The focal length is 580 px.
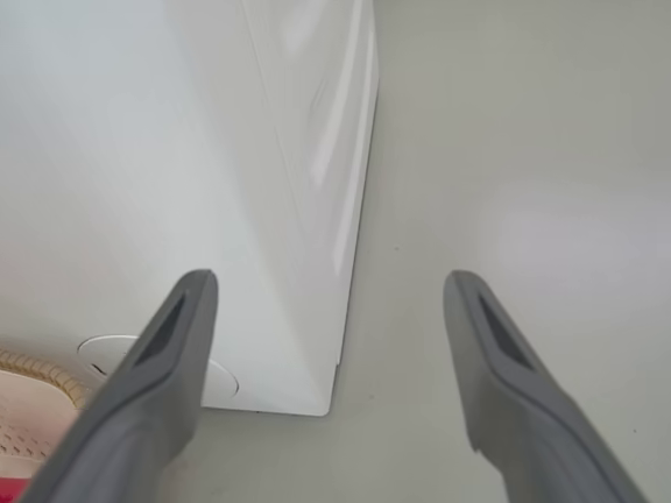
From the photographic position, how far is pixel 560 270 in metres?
0.514

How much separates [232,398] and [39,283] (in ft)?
0.530

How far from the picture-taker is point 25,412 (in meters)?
0.396

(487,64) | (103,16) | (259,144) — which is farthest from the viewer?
(487,64)

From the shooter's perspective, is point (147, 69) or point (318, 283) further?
point (318, 283)

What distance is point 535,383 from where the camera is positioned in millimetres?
79

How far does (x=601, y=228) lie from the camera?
1.760 feet

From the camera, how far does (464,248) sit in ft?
1.789

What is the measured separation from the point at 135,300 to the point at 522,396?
0.279m

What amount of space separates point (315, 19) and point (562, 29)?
525 millimetres

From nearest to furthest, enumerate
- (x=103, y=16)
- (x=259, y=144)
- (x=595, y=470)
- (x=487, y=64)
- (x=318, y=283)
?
(x=595, y=470) < (x=103, y=16) < (x=259, y=144) < (x=318, y=283) < (x=487, y=64)

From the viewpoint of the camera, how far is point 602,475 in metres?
0.067

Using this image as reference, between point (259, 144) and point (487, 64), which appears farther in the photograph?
point (487, 64)

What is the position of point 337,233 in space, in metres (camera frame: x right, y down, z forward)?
(0.001, -0.014, 0.443)

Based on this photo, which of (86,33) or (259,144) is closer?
(86,33)

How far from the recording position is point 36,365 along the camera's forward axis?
35.0cm

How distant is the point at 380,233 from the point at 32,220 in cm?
35.3

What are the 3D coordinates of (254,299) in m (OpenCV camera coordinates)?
(-0.043, 0.026, 0.302)

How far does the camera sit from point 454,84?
2.319ft

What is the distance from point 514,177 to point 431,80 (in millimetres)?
197

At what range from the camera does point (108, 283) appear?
310 millimetres

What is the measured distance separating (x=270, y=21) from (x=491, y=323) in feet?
0.720

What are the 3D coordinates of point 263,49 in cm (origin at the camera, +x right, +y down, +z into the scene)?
(-3.3, -9.2, 25.8)
